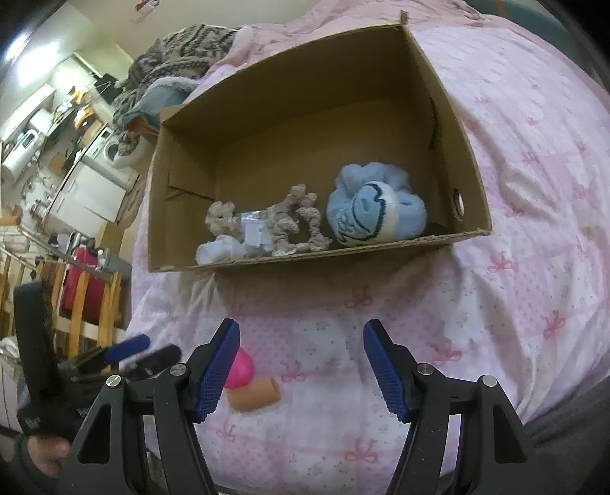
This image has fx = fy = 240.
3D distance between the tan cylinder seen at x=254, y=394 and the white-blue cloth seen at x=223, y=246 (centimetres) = 14.9
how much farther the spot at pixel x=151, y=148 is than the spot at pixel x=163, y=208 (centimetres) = 40.7
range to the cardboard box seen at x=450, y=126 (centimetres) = 10.9
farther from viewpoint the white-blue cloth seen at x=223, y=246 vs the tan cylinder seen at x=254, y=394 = white-blue cloth
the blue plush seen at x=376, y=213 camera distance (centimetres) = 14.0
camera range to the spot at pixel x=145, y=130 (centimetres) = 41.9
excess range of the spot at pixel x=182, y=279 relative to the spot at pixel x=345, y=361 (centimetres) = 10.8
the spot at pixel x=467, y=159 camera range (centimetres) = 10.0
